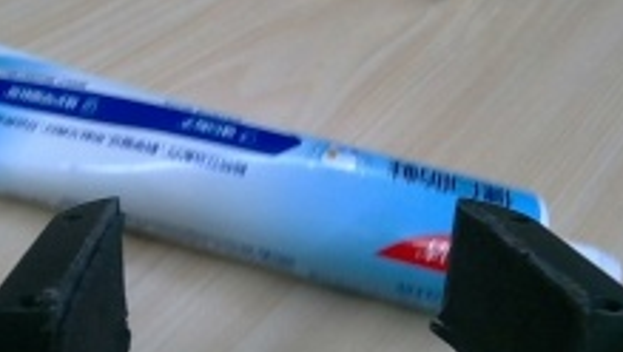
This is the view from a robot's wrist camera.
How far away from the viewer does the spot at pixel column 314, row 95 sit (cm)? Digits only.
22.5
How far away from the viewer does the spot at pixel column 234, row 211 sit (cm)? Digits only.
16.1
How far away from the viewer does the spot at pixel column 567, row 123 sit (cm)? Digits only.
24.6
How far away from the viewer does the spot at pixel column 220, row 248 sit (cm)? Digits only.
16.7
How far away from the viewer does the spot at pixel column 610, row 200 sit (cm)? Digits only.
22.6
